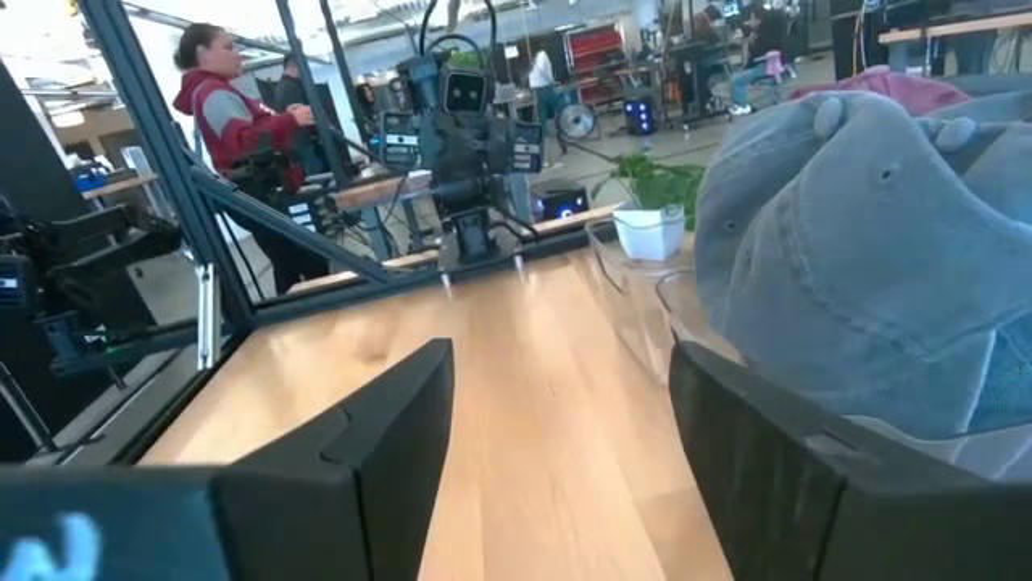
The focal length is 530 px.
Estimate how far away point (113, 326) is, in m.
0.816
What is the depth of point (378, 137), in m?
0.580
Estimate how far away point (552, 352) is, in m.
0.508
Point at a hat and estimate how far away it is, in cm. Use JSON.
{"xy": [865, 208], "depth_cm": 19.0}
